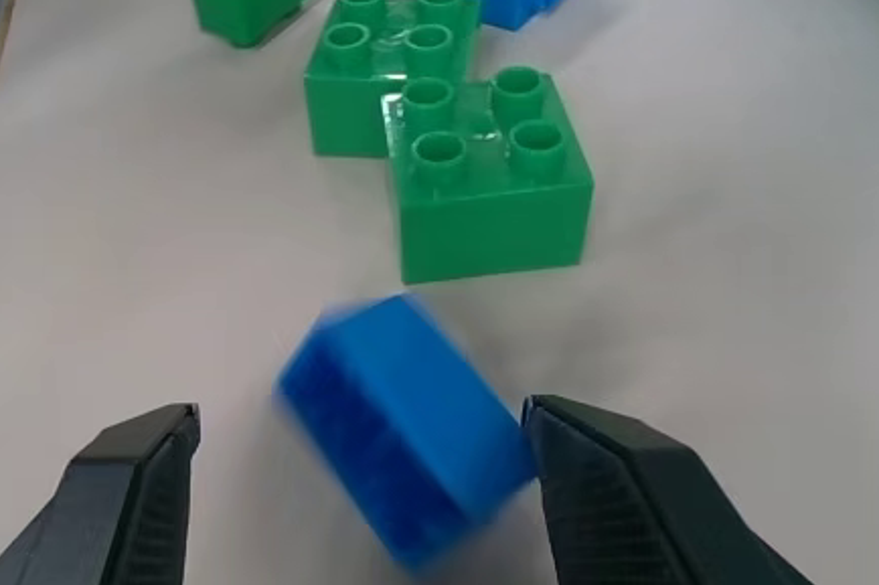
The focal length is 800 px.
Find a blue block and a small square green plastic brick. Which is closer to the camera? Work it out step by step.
Blue block: pixel (428, 452), depth ≈ 10.0 cm
Small square green plastic brick: pixel (379, 43), depth ≈ 16.7 cm
Comparison: 10.0 < 16.7
Answer: blue block
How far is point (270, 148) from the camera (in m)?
0.180
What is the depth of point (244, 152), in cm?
18.0
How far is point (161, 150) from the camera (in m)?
0.184
